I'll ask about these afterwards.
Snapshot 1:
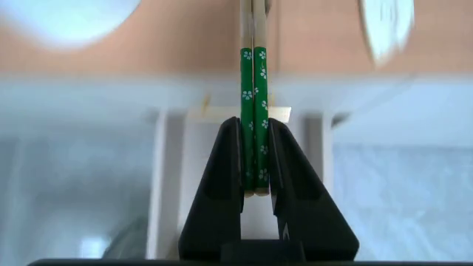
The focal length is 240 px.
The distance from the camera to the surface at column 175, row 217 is 58.6 cm.
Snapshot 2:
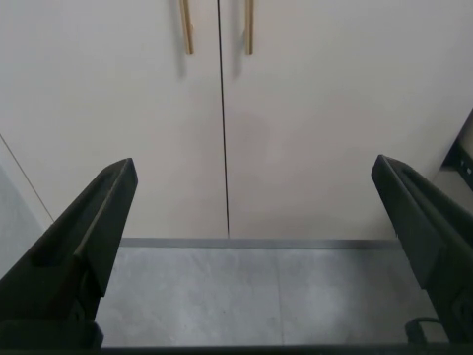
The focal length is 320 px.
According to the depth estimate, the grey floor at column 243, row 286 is 83.9 cm from the camera.
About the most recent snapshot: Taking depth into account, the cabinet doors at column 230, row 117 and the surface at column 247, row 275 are 47.3 cm apart.
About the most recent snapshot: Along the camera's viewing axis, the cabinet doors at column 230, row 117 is 57.2 cm out.
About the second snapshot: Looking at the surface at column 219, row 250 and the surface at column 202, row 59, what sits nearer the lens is the surface at column 202, row 59.
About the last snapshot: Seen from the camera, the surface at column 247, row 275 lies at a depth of 86.6 cm.
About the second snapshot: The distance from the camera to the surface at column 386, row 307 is 79.6 cm.
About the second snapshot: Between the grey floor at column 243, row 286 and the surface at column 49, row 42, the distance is 67.5 cm.
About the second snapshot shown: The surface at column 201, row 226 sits 78.1 cm from the camera.
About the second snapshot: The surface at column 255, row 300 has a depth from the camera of 81.0 cm.
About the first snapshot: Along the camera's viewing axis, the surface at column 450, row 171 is 95.3 cm out.
